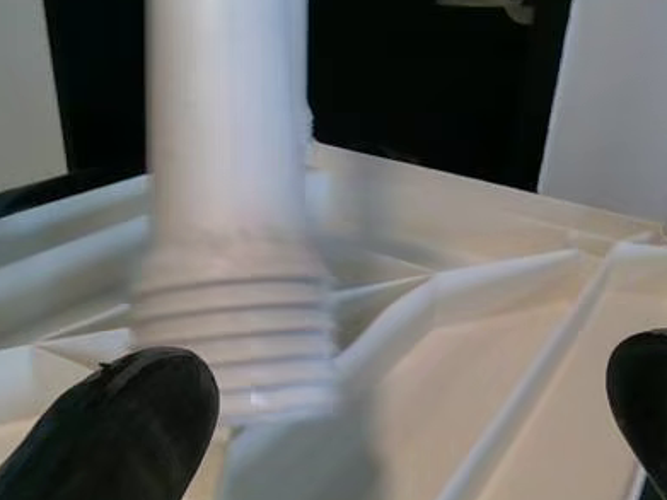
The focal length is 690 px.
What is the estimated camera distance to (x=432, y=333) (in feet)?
1.021

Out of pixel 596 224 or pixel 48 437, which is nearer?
pixel 48 437

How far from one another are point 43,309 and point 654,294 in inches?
11.54

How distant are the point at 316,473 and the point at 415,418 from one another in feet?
0.163

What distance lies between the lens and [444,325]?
1.042 ft

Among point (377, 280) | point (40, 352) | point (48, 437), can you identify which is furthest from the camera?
point (377, 280)

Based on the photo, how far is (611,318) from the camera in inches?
12.84

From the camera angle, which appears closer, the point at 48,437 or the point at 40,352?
the point at 48,437

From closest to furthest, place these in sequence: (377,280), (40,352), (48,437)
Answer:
(48,437), (40,352), (377,280)

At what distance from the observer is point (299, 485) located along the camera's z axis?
8.55 inches

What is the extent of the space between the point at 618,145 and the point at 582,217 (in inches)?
6.39

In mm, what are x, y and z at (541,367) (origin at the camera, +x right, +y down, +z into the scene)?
(86, 49, 282)

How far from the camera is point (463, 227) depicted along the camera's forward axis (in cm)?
41.8

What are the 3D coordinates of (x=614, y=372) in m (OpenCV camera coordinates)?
(0.040, 0.018, 0.096)

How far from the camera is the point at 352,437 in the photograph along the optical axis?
0.793 feet

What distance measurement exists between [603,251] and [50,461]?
1.225ft

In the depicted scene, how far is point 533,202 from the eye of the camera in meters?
0.436

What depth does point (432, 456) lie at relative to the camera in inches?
9.30

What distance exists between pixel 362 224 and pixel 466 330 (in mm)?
127

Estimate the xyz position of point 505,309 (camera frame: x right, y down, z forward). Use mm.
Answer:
(84, 29, 335)

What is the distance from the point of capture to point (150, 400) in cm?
8.3

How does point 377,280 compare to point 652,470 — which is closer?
point 652,470

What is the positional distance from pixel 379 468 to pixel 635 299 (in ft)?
0.600
